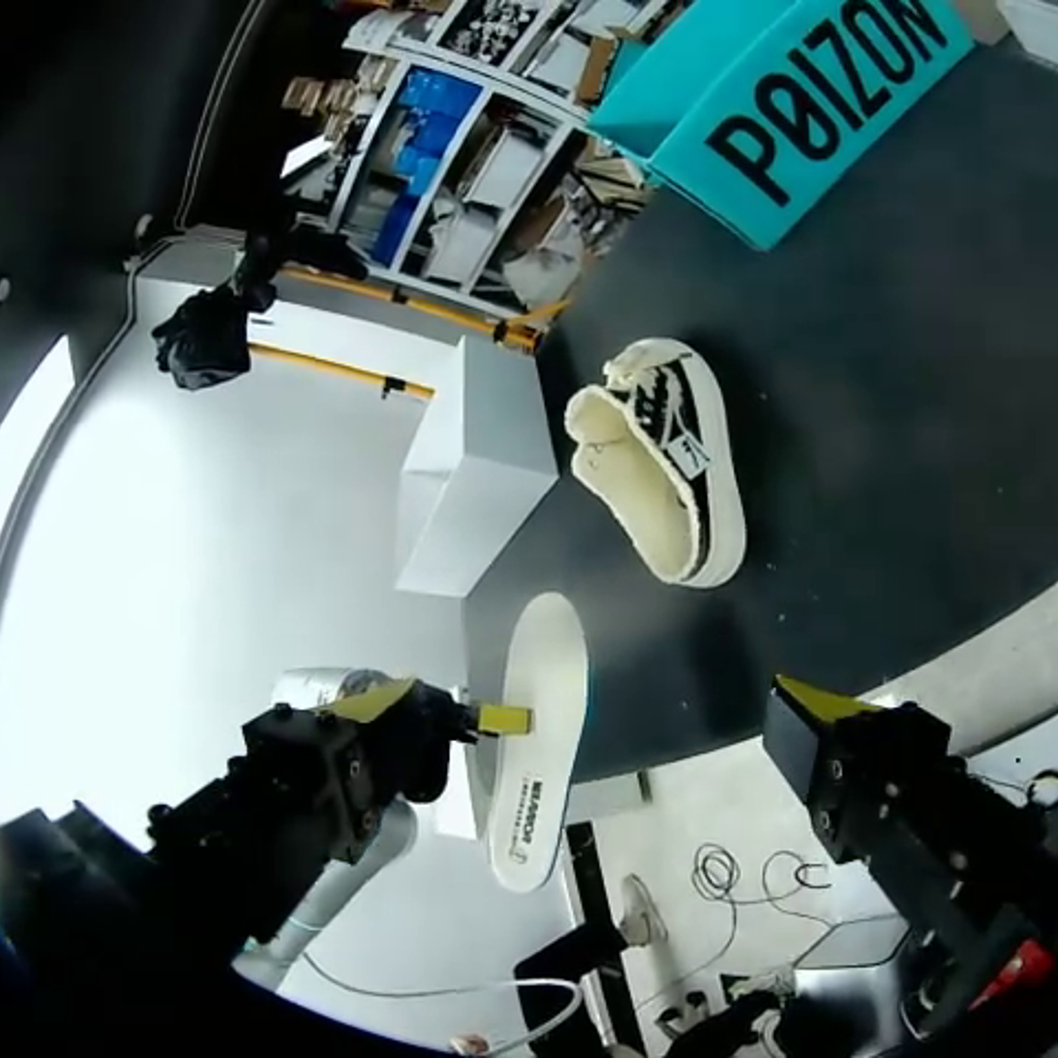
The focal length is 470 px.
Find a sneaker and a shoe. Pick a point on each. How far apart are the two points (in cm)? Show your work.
Sneaker: at (649, 430), depth ≈ 34.5 cm
Shoe: at (633, 898), depth ≈ 126.2 cm
Offset across the image ≈ 141.0 cm
Depth offset = 126.2 - 34.5 = 91.7 cm
Straight-line distance = √(offset across the image² + depth offset²) = √(141.0² + 91.7²) = 168.2 cm
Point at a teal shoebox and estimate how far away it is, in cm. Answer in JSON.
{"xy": [721, 142], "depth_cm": 27.5}
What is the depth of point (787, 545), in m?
0.327
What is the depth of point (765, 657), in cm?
32.3
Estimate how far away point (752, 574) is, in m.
0.349
